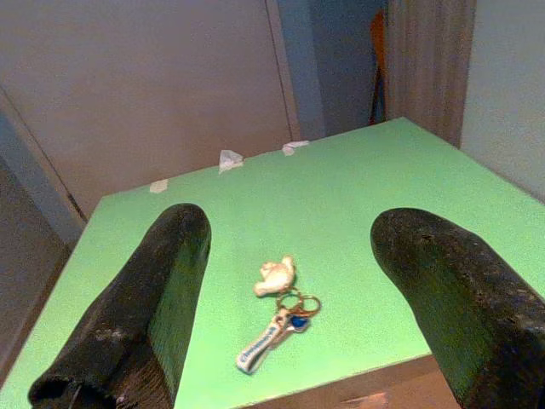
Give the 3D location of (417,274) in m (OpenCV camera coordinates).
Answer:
(0.036, 0.018, 0.083)

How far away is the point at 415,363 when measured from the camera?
0.27 metres

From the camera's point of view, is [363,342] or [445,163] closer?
[363,342]

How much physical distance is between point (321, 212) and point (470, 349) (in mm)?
378

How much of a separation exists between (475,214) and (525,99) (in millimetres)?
139

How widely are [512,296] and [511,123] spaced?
17.12 inches

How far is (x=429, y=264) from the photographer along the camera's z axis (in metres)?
0.08

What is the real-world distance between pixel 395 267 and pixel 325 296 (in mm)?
248

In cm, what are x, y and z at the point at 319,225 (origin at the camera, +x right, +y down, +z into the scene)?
(6.0, 2.9, 42.2)

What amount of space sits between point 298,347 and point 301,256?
0.11m

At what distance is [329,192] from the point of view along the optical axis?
479 millimetres

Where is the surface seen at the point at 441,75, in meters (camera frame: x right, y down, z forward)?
(0.363, -0.269, 0.723)

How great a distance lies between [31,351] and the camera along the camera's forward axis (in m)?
0.36

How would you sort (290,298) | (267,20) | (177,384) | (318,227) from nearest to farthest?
(177,384) → (290,298) → (318,227) → (267,20)

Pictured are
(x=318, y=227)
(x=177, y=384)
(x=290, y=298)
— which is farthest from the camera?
(x=318, y=227)

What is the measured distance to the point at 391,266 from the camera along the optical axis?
3.77 inches

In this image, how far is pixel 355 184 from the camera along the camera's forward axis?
0.48 metres

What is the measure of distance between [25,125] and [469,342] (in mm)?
1325

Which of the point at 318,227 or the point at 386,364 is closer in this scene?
the point at 386,364

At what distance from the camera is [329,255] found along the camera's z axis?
37.3cm

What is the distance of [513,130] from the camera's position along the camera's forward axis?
40.5cm

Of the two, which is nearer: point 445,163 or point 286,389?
point 286,389

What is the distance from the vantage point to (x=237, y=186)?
0.56 metres
